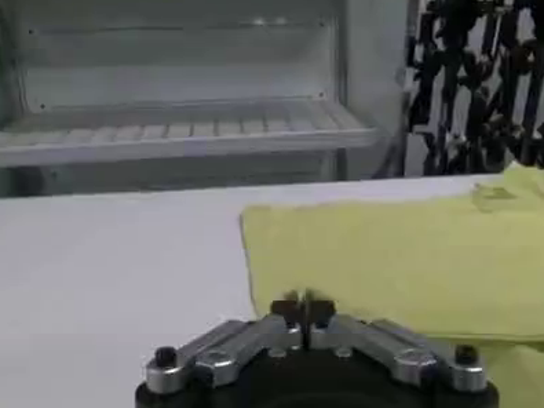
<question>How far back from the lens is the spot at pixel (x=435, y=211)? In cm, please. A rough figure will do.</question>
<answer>48 cm from the camera.</answer>
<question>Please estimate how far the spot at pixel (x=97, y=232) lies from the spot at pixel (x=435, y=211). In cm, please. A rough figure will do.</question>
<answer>roughly 35 cm</answer>
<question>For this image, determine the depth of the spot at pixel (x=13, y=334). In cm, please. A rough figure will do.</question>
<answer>Maybe 32 cm.</answer>
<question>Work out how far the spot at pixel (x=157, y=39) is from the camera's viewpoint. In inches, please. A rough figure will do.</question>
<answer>Maybe 48 in.</answer>
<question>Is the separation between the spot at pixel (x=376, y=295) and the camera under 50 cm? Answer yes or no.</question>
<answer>Yes.</answer>
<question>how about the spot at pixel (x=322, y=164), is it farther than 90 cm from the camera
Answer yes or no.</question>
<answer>Yes.</answer>
